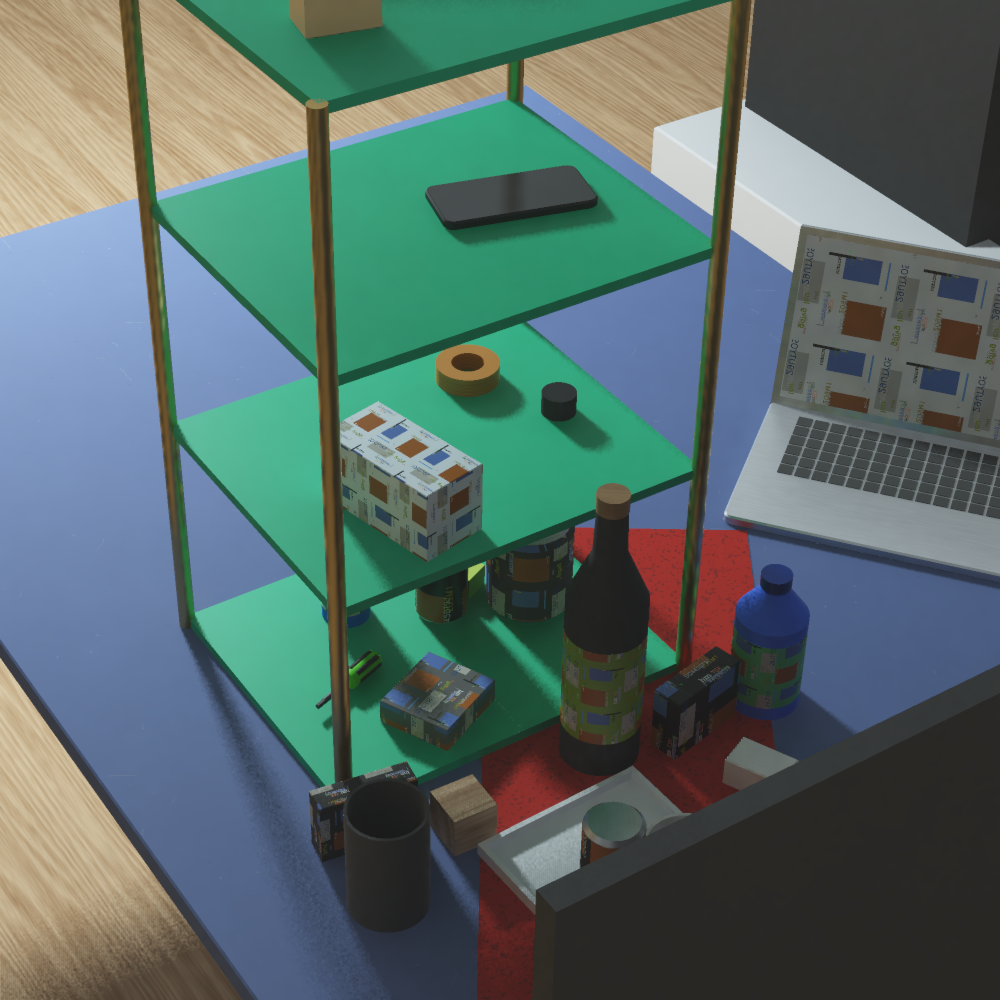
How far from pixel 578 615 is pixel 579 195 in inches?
14.48

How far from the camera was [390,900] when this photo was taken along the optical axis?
186.0 cm

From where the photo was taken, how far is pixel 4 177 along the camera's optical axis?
14.421 ft

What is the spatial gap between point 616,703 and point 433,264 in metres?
0.44

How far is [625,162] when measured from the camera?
9.750 feet

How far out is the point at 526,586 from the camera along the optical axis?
7.081 ft

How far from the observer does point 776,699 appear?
208.6 cm

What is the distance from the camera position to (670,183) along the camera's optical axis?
12.996 ft

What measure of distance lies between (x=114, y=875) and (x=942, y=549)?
123.8 centimetres

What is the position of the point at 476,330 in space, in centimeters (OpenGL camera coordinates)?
(-1.9, 13.6, -176.0)

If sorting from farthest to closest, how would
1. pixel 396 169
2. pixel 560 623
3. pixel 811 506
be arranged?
1. pixel 811 506
2. pixel 560 623
3. pixel 396 169

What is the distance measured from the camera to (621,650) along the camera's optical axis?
1.95 metres

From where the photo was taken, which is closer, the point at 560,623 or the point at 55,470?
the point at 560,623

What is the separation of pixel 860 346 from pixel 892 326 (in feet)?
0.14

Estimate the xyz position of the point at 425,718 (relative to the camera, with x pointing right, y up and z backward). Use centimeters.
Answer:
(-6.9, -20.3, -204.2)

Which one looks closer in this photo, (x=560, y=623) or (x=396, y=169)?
(x=396, y=169)

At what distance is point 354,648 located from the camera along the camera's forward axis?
2159 millimetres
